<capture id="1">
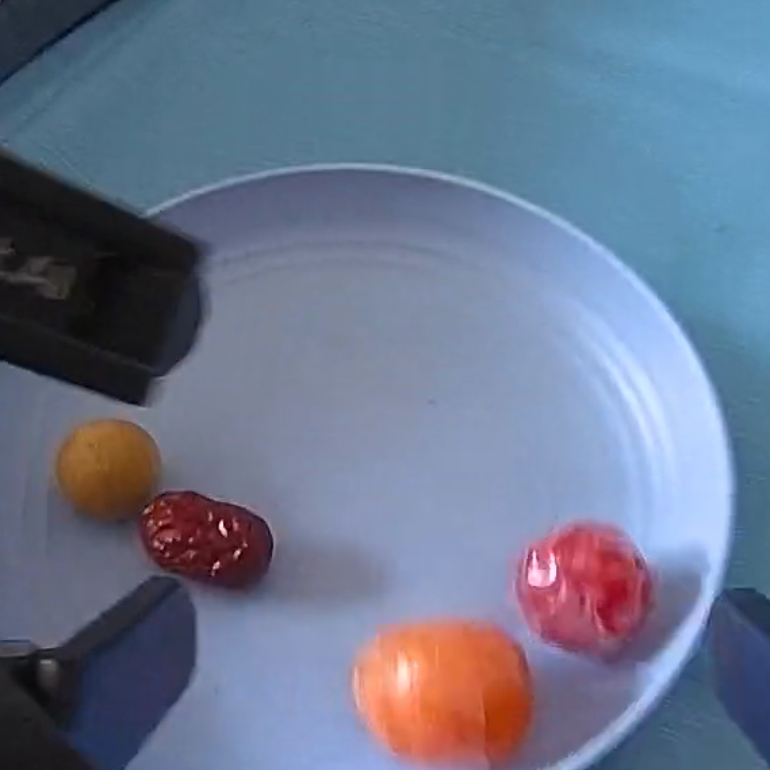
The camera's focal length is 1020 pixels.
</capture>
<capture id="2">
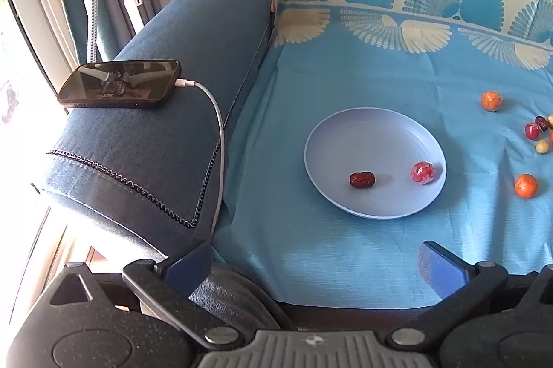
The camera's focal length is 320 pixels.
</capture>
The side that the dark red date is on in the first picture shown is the left.
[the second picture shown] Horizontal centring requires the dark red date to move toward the left.
